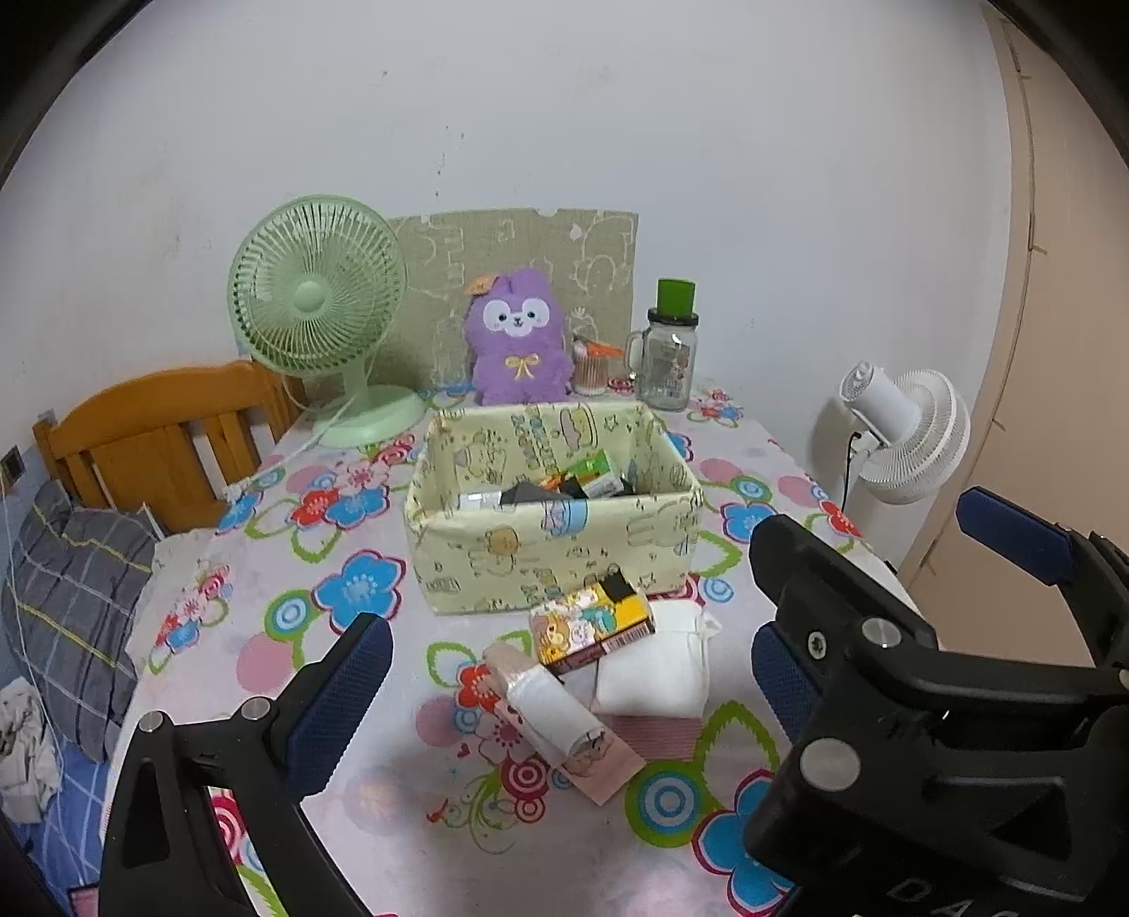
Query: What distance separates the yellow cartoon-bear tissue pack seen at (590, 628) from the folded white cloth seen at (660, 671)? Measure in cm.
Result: 5.3
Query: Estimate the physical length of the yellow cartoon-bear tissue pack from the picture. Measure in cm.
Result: 7.9
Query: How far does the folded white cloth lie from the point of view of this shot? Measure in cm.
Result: 25.4
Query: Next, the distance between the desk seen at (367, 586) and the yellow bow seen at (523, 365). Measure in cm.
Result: 35.0
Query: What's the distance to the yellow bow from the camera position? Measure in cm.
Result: 55.5
